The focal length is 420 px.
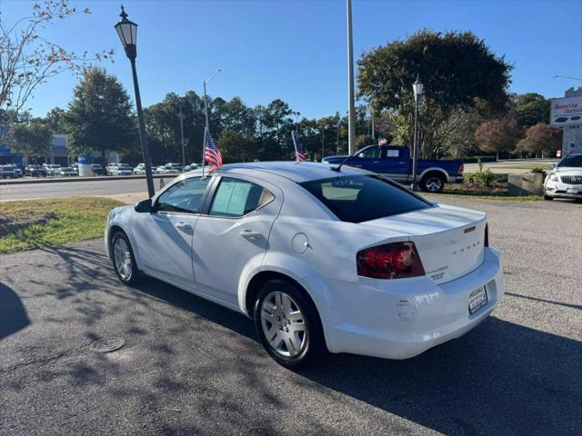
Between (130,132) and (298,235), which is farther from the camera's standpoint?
(130,132)

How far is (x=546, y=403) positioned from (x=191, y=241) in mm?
3190

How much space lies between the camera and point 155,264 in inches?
186

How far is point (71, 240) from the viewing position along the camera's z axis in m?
8.57

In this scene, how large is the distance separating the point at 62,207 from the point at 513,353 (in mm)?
12937

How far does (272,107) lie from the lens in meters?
77.2

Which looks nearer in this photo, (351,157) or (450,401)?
(450,401)

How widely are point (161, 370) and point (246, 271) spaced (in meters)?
1.04

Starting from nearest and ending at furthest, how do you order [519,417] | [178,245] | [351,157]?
1. [519,417]
2. [178,245]
3. [351,157]

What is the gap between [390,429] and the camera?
8.52 ft

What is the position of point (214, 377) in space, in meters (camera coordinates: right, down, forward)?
(-0.60, 1.24, 3.23)

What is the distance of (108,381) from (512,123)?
240ft

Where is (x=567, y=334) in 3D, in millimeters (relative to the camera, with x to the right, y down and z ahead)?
(2549, 1076, 3834)

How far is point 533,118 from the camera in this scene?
79.6 m

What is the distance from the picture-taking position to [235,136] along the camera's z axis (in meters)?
48.8

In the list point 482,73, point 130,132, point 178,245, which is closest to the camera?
point 178,245

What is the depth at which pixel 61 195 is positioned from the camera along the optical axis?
20234mm

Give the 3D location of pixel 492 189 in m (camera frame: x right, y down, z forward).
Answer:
(8.28, -1.18, 17.12)

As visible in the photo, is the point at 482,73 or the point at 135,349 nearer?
the point at 135,349

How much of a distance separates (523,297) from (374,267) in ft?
9.79

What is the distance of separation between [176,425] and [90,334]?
1847mm

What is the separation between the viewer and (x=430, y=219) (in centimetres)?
333

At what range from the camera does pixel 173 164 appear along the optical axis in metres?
67.8
